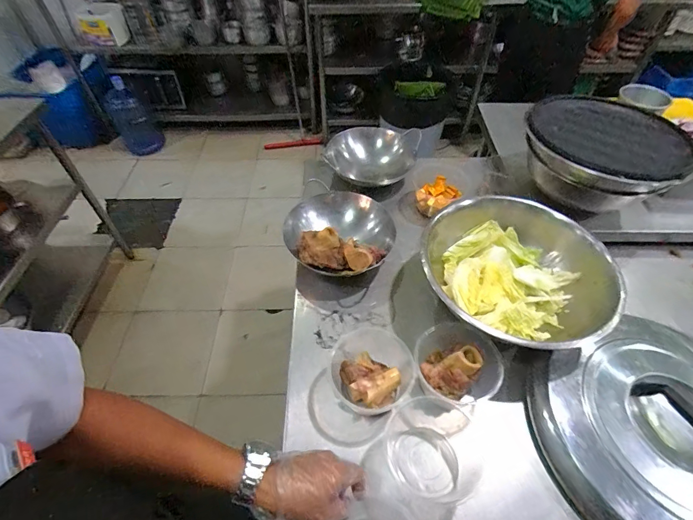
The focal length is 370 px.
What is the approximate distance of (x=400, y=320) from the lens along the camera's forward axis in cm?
78.2

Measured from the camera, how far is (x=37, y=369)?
0.311m

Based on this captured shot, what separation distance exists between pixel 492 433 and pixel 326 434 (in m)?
0.285

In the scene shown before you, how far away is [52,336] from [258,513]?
28.9 cm

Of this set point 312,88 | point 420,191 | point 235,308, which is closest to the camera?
point 420,191

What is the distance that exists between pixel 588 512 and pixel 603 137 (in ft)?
2.489

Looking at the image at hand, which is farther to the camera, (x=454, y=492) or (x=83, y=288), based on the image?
(x=83, y=288)

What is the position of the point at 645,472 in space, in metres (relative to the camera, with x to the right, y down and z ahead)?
(0.448, 0.318, 0.547)

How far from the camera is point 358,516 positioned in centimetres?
54.6

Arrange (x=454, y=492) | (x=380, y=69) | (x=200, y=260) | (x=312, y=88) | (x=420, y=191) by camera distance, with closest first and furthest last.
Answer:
(x=454, y=492) < (x=420, y=191) < (x=200, y=260) < (x=380, y=69) < (x=312, y=88)

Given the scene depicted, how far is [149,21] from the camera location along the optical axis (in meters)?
2.186

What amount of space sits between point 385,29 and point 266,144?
1057 mm

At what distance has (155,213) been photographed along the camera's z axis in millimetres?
2211

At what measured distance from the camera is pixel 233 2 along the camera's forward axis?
6.845ft

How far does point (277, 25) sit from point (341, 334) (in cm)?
208.2

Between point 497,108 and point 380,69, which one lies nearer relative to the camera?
point 497,108

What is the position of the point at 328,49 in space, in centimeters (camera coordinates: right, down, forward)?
(-10.5, -123.1, 214.1)

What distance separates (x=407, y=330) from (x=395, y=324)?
0.028m

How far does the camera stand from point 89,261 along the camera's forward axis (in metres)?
1.818

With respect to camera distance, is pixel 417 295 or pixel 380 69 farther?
pixel 380 69

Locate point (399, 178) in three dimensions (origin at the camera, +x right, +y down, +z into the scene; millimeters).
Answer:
(146, -224, 1002)

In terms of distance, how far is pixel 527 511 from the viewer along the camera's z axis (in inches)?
21.58

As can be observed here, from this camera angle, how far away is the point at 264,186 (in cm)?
235.2
